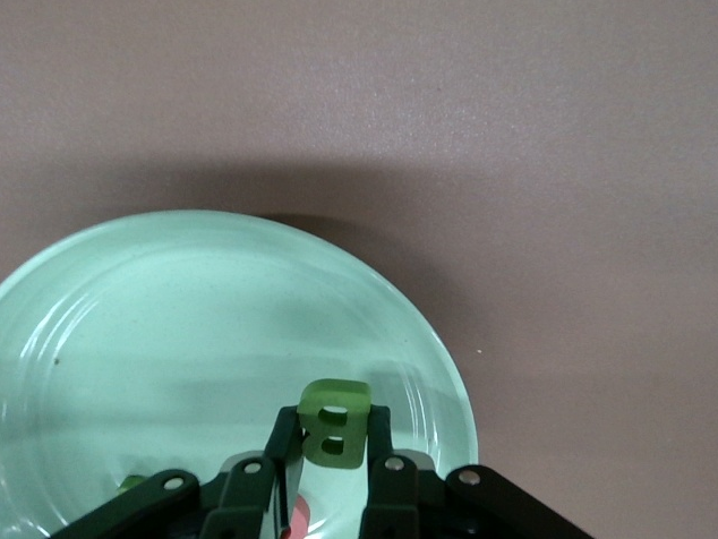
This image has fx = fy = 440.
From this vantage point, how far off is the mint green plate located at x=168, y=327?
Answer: 17.4 cm
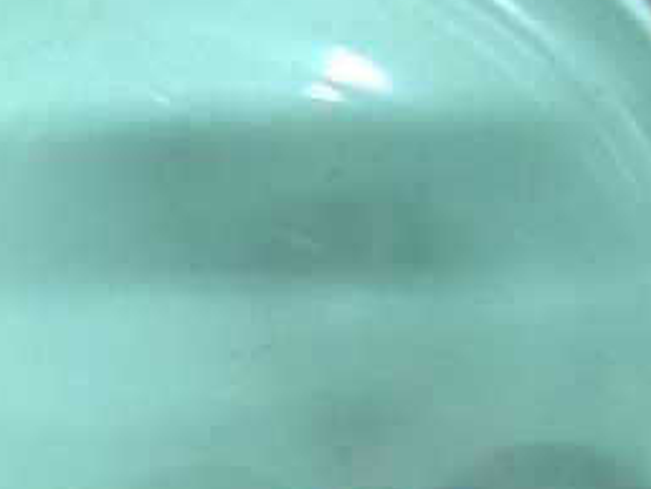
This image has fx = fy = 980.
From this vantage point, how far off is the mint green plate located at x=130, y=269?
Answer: 18.2 cm
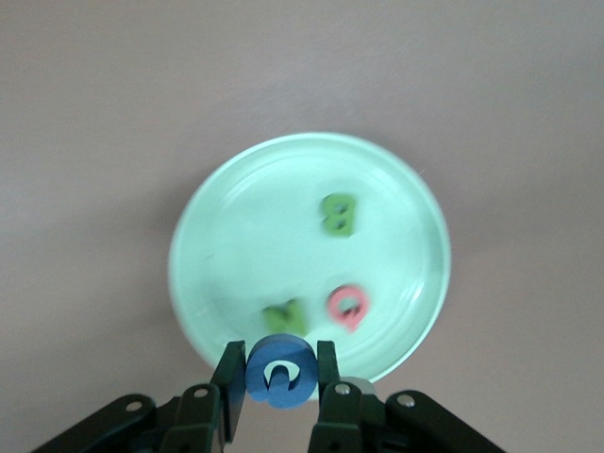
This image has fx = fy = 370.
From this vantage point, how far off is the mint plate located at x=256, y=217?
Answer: 27.2 cm
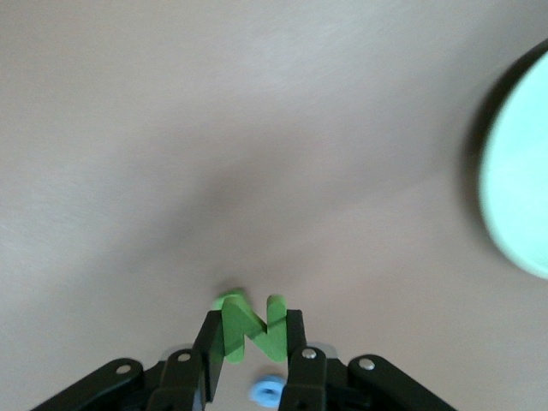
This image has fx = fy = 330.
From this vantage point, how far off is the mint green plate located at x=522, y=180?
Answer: 25.8 cm
